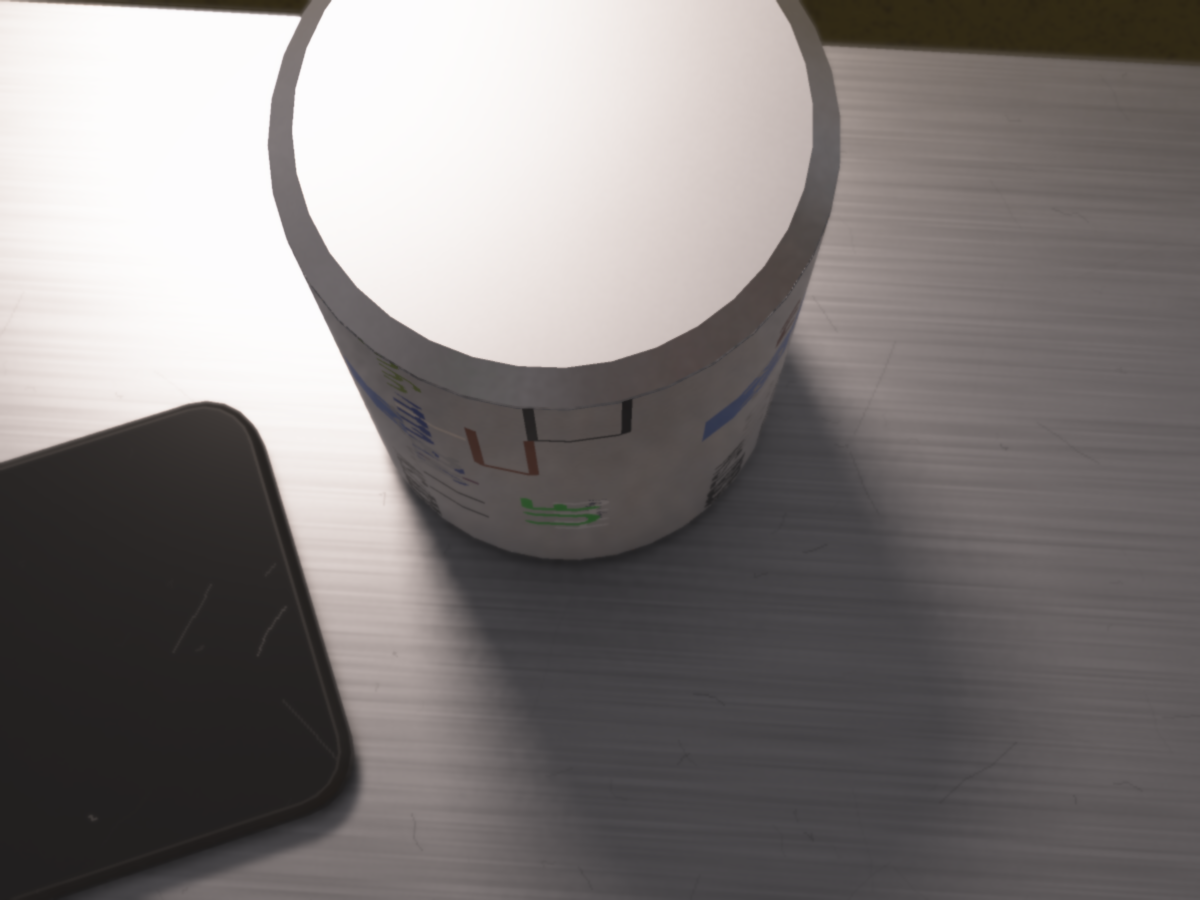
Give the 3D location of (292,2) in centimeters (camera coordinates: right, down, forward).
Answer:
(-14.0, -20.4, 85.8)

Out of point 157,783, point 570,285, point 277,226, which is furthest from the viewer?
point 277,226

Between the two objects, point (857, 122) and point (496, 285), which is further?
point (857, 122)

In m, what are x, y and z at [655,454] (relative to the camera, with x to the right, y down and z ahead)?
(0.008, 0.001, 0.268)

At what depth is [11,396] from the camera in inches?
13.56

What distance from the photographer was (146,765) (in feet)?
1.05

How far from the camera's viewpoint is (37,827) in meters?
0.32

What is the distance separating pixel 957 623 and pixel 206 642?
13.2cm

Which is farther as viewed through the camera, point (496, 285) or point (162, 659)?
point (162, 659)

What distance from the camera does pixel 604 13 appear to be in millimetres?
242

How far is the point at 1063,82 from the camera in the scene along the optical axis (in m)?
0.36

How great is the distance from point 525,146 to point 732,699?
12.8 cm

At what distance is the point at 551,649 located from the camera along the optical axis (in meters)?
0.33

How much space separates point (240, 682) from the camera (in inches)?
12.73

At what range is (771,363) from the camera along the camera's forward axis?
270 millimetres

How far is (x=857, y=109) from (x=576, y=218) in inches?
5.41

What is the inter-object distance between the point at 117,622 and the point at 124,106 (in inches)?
3.97
